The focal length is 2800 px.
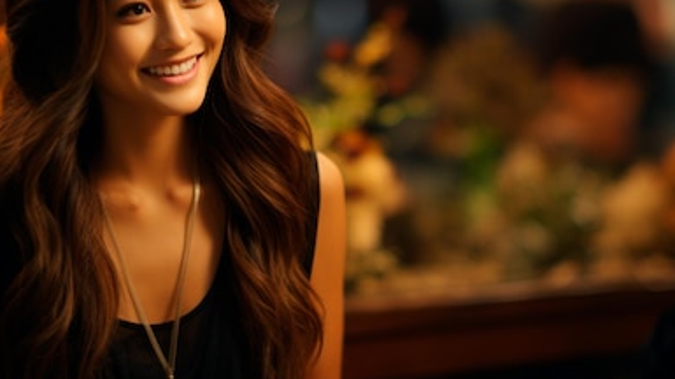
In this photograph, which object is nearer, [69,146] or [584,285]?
[69,146]

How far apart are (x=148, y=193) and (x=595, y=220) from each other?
16.1ft

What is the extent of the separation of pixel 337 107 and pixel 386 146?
3219 millimetres

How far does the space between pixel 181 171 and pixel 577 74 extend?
705cm

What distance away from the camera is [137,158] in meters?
4.52

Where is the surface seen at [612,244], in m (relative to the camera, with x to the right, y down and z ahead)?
(0.92, 0.18, 9.34)

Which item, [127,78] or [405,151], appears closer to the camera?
[127,78]

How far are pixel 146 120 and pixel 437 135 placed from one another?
18.7ft

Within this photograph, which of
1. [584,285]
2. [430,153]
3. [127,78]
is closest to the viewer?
[127,78]

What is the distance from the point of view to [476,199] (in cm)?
941

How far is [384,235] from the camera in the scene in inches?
354

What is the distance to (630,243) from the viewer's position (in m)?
9.38

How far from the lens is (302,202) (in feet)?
15.4

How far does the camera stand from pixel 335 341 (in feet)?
15.6

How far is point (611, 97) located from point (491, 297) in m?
3.64

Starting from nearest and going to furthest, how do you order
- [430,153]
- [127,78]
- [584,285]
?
[127,78], [584,285], [430,153]

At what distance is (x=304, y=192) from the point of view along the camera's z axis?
4713 mm

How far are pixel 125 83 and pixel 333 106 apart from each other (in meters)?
3.50

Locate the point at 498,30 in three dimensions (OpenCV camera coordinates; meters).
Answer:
(0.58, -0.57, 10.11)

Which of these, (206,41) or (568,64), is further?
(568,64)

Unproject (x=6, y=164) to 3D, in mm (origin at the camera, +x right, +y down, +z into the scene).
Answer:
(-509, -39, 4299)

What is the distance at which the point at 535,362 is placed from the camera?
27.4ft

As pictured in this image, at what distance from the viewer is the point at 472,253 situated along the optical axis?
363 inches
